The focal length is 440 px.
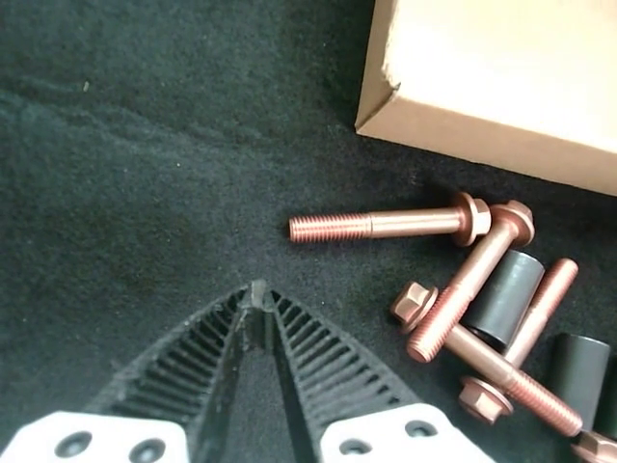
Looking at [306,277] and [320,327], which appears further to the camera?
[306,277]

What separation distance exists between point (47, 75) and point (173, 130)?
0.043 meters

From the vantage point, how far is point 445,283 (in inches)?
6.43

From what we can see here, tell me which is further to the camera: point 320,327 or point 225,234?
point 225,234

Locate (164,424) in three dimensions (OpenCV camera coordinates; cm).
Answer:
(-2.2, 3.3, 7.3)

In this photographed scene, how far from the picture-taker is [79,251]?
140 millimetres

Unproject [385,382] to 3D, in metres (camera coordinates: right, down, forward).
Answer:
(0.017, 0.031, 0.088)

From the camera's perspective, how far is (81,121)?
0.472 feet

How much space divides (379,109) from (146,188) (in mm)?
80

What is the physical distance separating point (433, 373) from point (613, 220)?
0.333ft

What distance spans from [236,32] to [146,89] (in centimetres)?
3.8

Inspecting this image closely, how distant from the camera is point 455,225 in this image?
151 mm

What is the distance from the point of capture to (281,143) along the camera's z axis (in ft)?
0.513

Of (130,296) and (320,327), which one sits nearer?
(320,327)

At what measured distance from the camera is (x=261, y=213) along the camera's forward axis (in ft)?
0.500

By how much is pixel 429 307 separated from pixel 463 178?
5.8cm

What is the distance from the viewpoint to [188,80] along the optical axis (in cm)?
15.2

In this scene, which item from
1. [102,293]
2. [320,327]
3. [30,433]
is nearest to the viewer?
[30,433]

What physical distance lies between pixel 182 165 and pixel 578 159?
132mm

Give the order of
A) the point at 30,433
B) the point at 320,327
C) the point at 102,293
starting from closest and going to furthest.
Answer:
the point at 30,433 < the point at 320,327 < the point at 102,293

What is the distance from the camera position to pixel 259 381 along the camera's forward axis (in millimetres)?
145

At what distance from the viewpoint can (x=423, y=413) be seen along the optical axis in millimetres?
78

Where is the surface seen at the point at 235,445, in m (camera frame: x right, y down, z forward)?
(-0.020, 0.071, 0.141)
